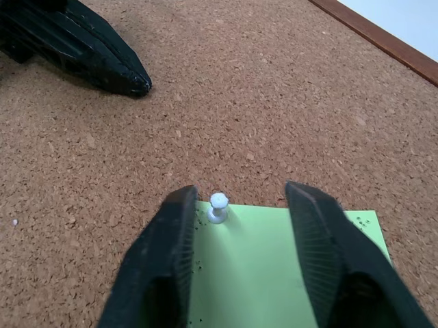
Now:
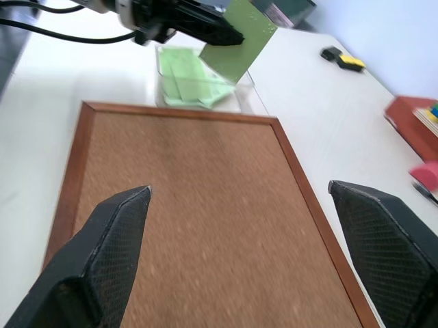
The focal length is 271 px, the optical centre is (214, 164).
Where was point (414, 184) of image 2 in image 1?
out of view
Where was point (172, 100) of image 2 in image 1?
out of view
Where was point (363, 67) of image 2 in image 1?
out of view
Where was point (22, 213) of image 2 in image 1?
out of view
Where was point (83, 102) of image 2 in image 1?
out of view
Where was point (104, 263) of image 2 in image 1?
on the gripper
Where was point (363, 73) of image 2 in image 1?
out of view
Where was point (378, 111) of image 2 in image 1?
out of view
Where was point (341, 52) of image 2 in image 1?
out of view
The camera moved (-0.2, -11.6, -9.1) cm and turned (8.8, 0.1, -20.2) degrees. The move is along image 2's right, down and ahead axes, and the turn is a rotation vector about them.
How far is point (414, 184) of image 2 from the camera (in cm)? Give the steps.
In image 1: out of view, so can't triangulate
Depth ~ 47.6 cm
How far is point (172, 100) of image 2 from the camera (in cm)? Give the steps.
In image 1: out of view, so can't triangulate
Depth ~ 42.4 cm
